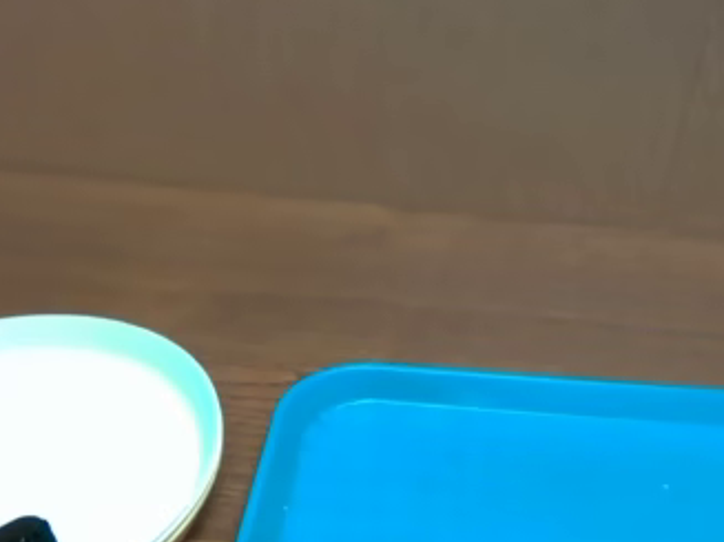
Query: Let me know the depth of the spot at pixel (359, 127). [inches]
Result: approx. 23.6 in
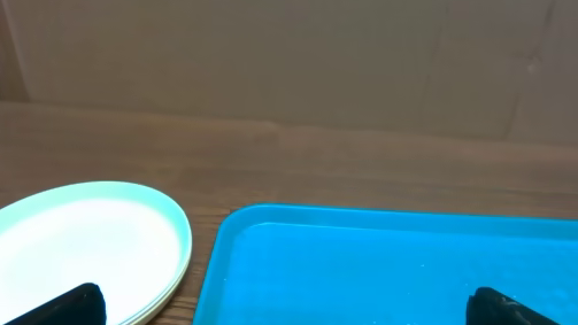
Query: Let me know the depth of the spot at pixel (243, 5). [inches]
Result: approx. 21.5 in
